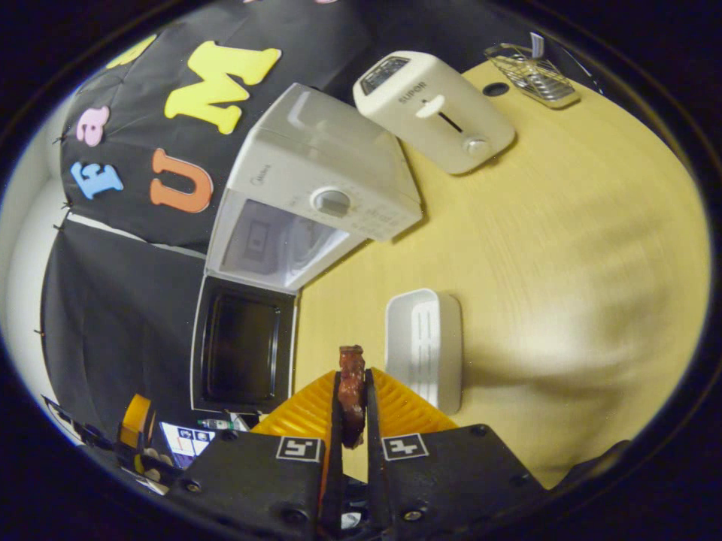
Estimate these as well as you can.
How far is the spot at pixel (314, 440) away from the spot at pixel (150, 372)? Reply in plain English. In the real scene, the spot at pixel (314, 440) and the spot at pixel (150, 372) are separated by 147.3 centimetres, point to point.
Please give distance of the spot at pixel (250, 246) from the spot at pixel (280, 222). Reply in plain English. The estimated distance from the spot at pixel (280, 222) to the spot at pixel (250, 246) is 13.8 centimetres.
Say which is more distant from the camera: the spot at pixel (279, 348) or the spot at pixel (280, 222). Reply in plain English. From the camera's viewpoint, the farther of the spot at pixel (279, 348) and the spot at pixel (280, 222) is the spot at pixel (280, 222).
